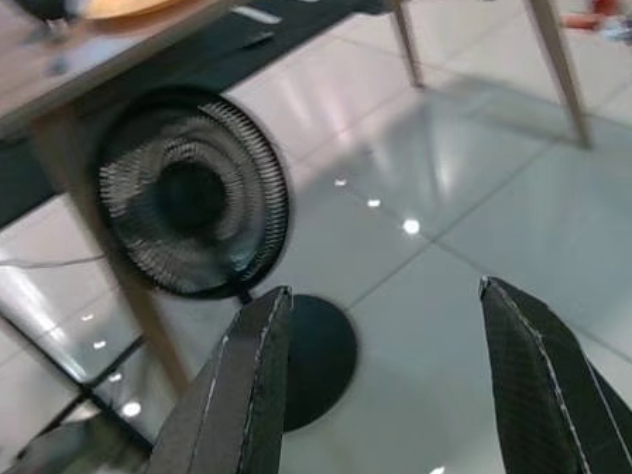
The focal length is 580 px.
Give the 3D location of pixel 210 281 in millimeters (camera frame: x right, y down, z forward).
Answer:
(-149, 63, 824)

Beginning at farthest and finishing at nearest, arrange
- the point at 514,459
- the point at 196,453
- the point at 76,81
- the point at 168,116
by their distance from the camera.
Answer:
the point at 168,116 → the point at 76,81 → the point at 514,459 → the point at 196,453

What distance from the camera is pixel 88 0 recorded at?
79.3 centimetres

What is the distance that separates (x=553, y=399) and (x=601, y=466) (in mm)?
10

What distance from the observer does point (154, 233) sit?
799mm

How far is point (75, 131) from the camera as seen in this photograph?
0.718 meters

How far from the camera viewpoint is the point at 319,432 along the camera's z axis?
3.237 feet

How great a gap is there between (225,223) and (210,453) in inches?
31.13

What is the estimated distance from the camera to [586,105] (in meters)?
1.392

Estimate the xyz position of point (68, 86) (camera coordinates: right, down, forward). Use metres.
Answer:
(-0.267, -0.162, 0.625)

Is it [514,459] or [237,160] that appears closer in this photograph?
[514,459]

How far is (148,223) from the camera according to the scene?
796 millimetres

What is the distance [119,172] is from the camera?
0.773 metres

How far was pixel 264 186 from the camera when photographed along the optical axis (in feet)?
2.863

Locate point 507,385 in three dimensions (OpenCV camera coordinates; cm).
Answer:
(3.2, 2.5, 9.5)

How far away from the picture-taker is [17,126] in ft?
2.015

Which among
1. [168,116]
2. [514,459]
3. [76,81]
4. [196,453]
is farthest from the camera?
[168,116]

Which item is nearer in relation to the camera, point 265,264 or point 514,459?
point 514,459

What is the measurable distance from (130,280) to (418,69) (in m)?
1.127

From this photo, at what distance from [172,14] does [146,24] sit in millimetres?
34

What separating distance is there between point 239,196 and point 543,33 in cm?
71.1

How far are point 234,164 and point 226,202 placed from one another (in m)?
0.058
